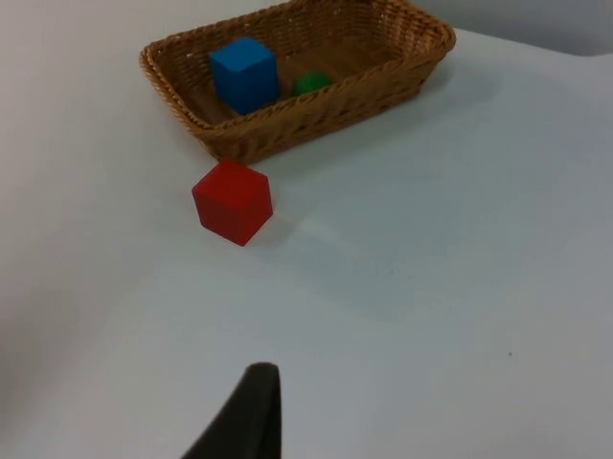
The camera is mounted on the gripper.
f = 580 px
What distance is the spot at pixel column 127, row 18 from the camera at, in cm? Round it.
80 centimeters

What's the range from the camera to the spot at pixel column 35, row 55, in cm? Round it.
75 centimeters

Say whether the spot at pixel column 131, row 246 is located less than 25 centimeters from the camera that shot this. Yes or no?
no

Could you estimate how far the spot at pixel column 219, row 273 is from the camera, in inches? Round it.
20 inches

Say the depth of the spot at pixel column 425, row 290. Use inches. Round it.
19 inches

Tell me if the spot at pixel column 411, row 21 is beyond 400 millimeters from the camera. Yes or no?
yes

